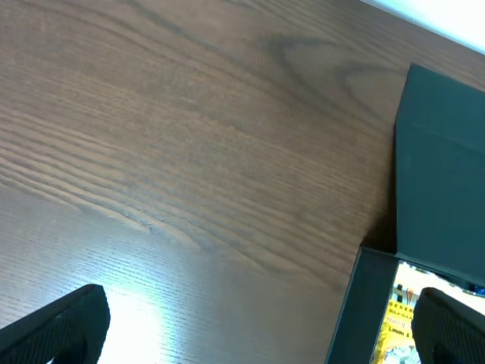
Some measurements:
The fingertips would draw level with the lid at (x=472, y=234) after a forward move of twenty-three centimetres.
The side of the gripper that the lid at (x=472, y=234) is on is the right.
